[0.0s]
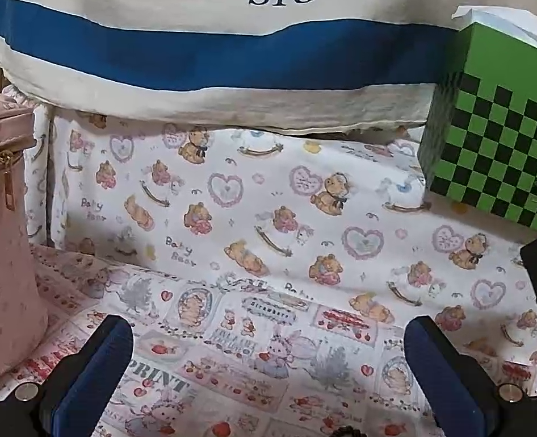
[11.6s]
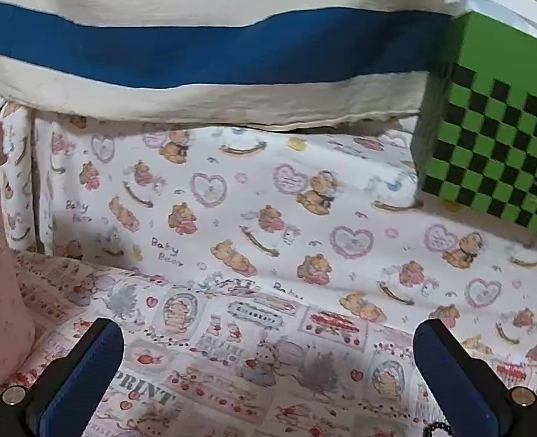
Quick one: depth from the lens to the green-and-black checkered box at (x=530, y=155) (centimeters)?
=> About 18.8 cm.
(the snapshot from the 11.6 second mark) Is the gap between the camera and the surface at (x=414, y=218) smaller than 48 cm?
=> Yes.
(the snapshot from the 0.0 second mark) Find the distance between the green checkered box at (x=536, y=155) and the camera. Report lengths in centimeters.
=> About 19.9 cm.
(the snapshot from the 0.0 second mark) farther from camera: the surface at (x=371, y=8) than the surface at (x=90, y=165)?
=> No.
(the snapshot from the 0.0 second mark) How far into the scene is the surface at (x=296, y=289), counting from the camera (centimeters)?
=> About 33.6 cm.
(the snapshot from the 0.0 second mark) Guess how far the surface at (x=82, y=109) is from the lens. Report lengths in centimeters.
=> About 32.2 cm.
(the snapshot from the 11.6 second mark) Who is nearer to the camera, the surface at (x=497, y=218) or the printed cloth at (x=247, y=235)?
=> The surface at (x=497, y=218).
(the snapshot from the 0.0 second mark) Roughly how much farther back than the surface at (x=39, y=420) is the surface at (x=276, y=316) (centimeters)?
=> About 21.3 cm.
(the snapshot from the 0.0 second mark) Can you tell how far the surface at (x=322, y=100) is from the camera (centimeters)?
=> About 28.5 cm.
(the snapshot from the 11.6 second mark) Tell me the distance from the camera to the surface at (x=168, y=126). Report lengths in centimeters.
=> About 29.6 cm.
